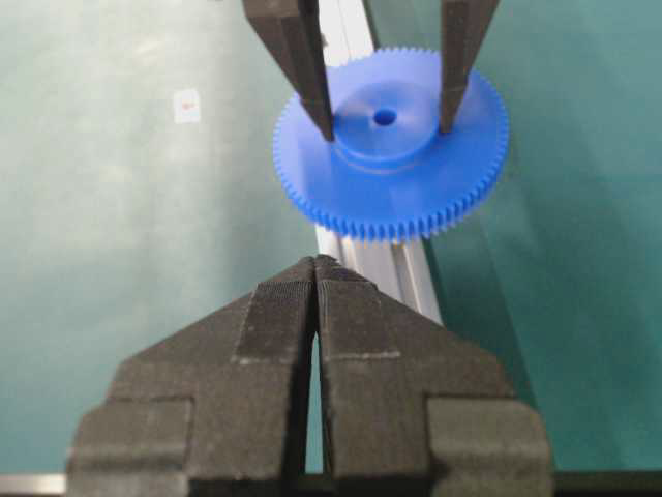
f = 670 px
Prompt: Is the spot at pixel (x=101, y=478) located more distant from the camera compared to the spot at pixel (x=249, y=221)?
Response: no

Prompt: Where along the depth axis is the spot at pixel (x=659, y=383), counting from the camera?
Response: 359 mm

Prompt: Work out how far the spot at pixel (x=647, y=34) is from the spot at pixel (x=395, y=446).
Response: 519 mm

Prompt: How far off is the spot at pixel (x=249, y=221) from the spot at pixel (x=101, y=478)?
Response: 358 mm

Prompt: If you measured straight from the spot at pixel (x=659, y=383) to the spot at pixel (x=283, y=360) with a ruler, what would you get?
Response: 326 mm

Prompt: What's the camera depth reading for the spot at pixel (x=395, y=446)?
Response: 78 mm

